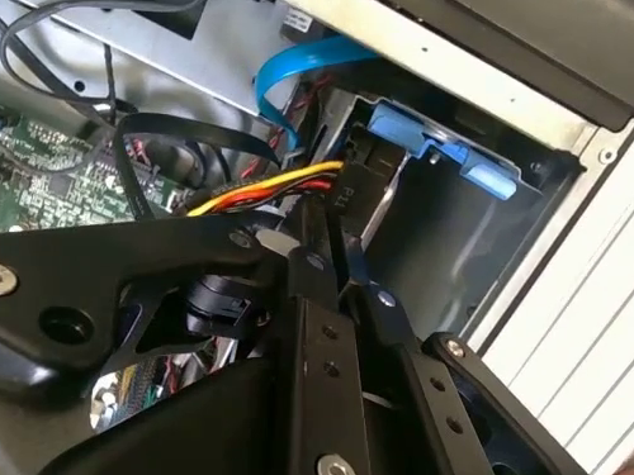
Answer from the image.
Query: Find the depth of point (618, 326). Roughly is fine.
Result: Depth: 14 inches.
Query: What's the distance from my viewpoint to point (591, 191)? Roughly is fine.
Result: Its depth is about 6 inches.
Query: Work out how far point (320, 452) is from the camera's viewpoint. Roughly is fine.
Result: I'd estimate 3 inches.
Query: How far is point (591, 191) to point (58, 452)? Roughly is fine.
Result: They're about 6 inches apart.
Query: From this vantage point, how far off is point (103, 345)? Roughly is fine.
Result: The camera is 3 inches from point (103, 345).
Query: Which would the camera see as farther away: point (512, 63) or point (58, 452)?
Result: Point (512, 63) is the farther one.
